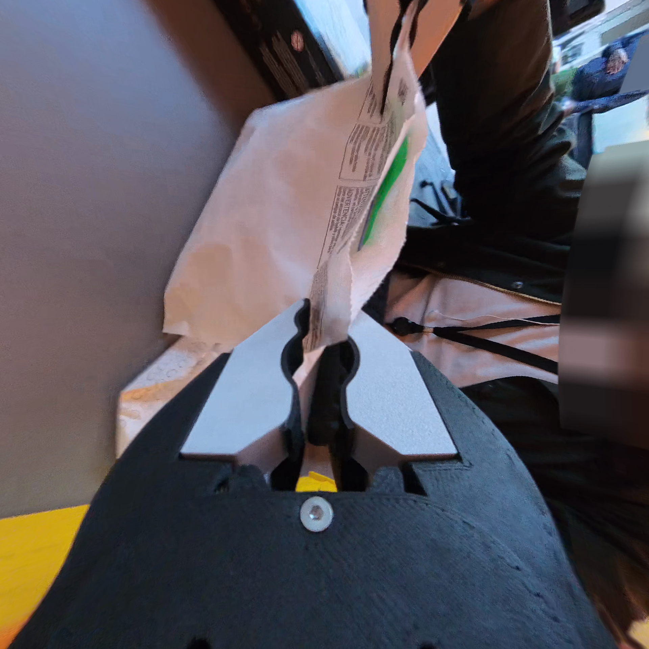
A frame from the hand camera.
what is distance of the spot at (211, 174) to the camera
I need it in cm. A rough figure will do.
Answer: approx. 23 cm
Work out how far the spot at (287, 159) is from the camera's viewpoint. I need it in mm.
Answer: approx. 181 mm
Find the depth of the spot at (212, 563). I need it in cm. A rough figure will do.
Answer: approx. 4 cm
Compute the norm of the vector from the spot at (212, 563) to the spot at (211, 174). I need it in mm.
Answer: approx. 262 mm
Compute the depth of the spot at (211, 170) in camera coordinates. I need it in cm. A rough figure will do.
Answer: approx. 23 cm
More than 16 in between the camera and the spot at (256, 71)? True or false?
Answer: false
